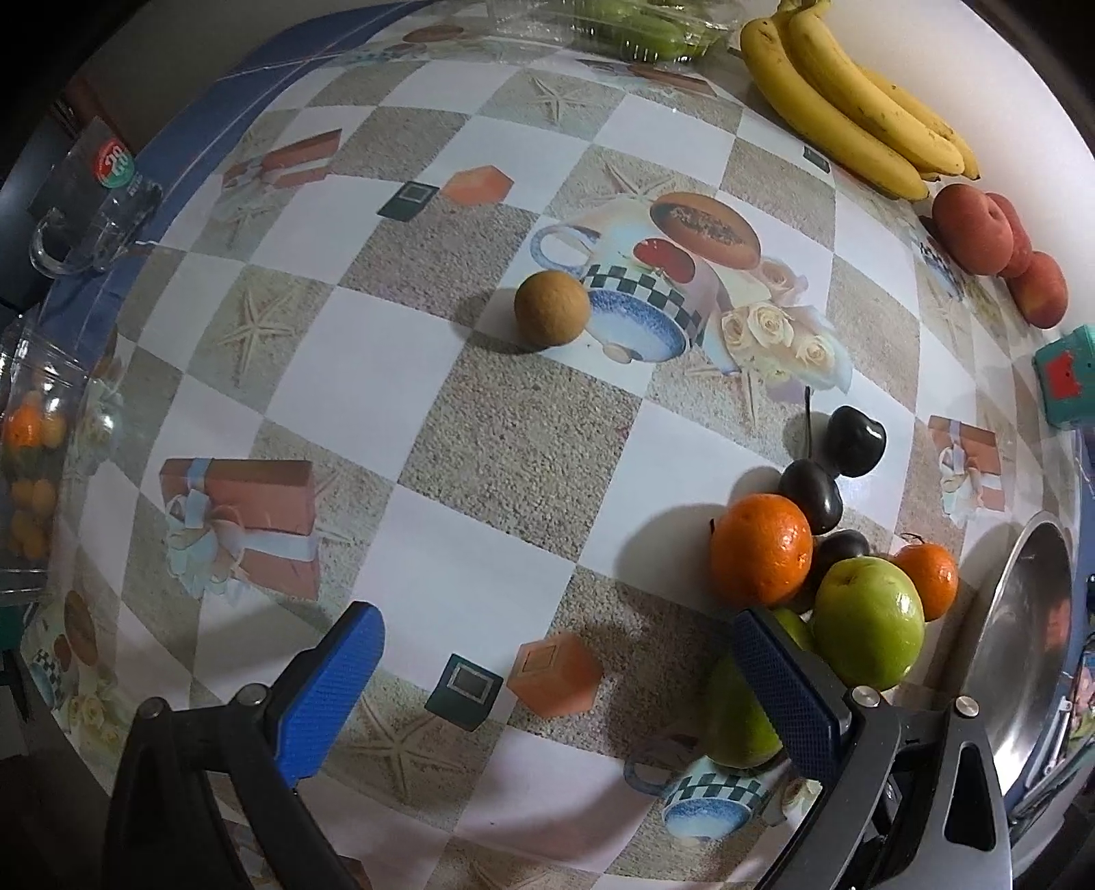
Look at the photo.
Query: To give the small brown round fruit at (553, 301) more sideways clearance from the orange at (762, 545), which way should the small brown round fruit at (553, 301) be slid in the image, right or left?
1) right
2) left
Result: 2
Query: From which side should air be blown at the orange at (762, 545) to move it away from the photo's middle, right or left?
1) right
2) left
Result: 2
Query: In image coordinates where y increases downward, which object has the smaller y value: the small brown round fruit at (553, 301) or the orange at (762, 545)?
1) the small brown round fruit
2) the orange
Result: 1
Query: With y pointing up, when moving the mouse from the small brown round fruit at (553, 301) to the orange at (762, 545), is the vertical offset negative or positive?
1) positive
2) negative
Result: 2
